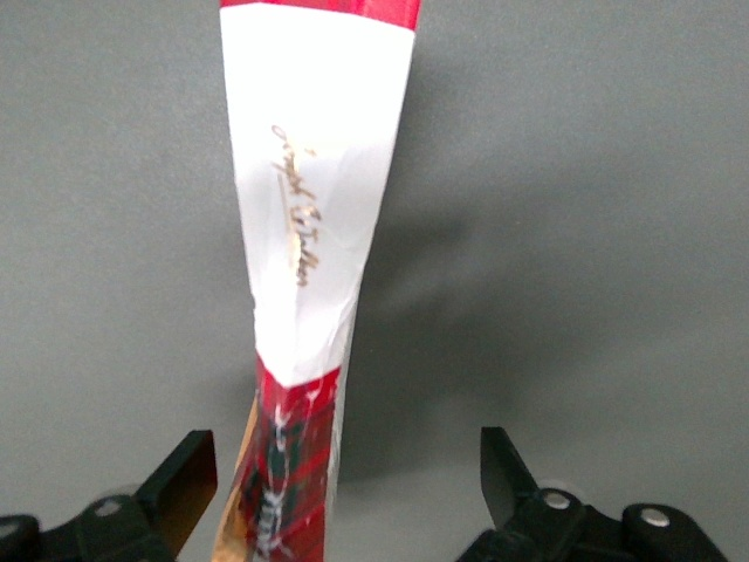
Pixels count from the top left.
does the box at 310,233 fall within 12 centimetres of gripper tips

yes

